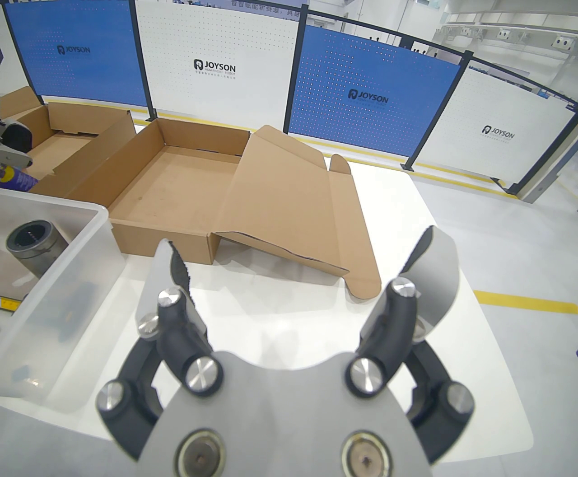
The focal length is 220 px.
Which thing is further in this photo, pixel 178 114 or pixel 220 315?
pixel 178 114

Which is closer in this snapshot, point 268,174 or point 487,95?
point 268,174

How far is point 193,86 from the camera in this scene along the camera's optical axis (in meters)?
2.103

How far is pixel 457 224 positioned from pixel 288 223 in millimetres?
2043

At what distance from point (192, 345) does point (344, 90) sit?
2.436 m

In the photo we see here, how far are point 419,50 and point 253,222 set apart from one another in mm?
2443

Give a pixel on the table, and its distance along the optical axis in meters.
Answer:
(290, 294), 0.303 meters

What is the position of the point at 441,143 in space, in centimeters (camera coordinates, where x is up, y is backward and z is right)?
(90.2, -222.6, 162.3)

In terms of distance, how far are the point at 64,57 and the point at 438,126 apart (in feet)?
12.749

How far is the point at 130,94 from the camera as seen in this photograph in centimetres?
219.6

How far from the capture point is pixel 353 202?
1.522ft

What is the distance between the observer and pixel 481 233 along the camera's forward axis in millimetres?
1769

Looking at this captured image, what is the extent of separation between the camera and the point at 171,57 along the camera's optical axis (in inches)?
76.25

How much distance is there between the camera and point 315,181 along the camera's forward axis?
0.472 metres

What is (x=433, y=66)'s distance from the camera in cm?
176.9

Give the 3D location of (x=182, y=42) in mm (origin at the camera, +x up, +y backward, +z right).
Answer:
(1689, -1845, -962)

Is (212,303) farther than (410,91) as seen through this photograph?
No

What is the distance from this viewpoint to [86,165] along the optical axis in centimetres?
37.4
